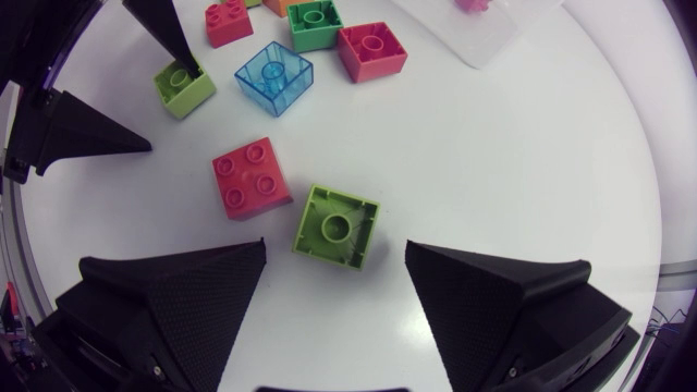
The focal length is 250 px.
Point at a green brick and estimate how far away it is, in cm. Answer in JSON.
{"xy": [340, 216], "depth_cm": 10.8}
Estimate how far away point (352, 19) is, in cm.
15.9
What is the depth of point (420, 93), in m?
0.148
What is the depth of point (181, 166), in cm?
12.9
